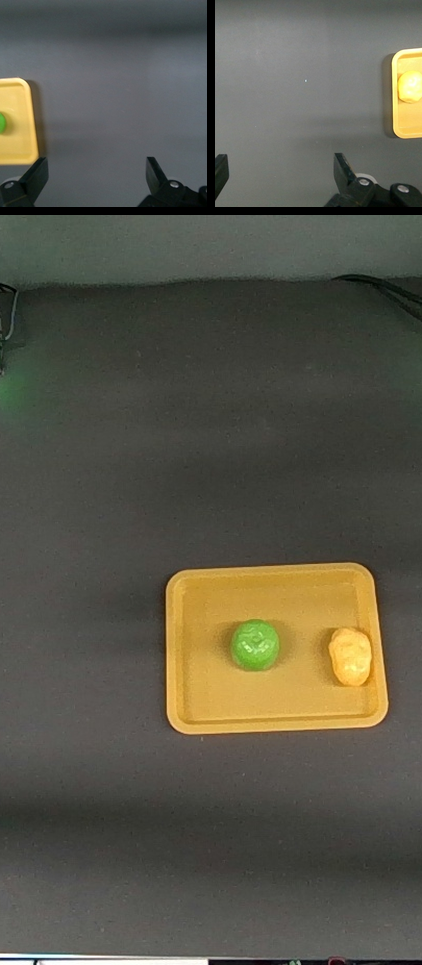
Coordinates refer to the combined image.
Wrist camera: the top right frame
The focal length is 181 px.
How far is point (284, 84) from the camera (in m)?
0.559
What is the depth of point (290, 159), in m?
0.586
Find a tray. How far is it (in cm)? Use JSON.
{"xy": [397, 123], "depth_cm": 53.4}
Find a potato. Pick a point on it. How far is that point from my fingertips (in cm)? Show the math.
Where the fingertips would meet: pixel (281, 165), depth ~ 16.4 cm
Potato: pixel (410, 86), depth ~ 49.7 cm
Ahead = object depth - fingertip depth = 49.7 - 16.4 = 33.3 cm
Right of the fingertips ~ 33.7 cm
Down from the fingertips ~ -9.0 cm
Distance = sqrt(ahead**2 + right**2 + down**2) = sqrt(33.3**2 + 33.7**2 + (-9.0)**2) = 48.2 cm
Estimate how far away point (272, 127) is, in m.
0.576
